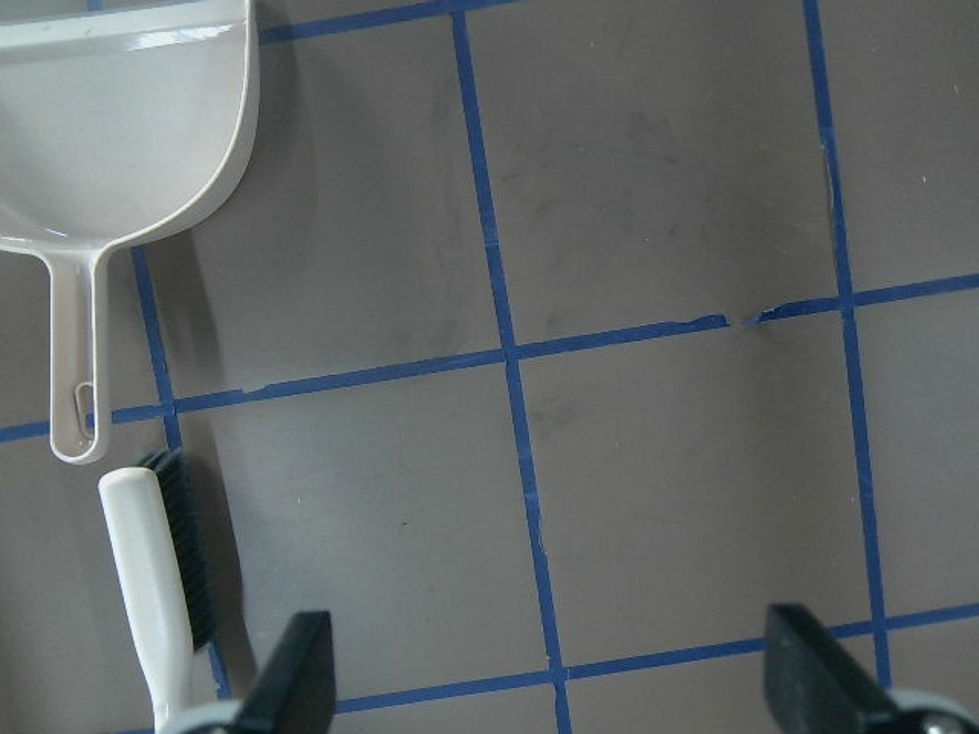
Gripper needs to face the handle at pixel <80, 305>. What's the shift across and up/down? Roughly is fine. -> Left: 27 cm, up: 7 cm
For alignment with the brush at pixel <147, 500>, is a rightward move of the end effector required? -> Nope
Find the distance between the handle at pixel <80, 305> and the camera. Roughly is fine. -> About 44 cm
I need the approach-axis distance from the fingertips to the brush. Roughly is fine. -> About 29 cm
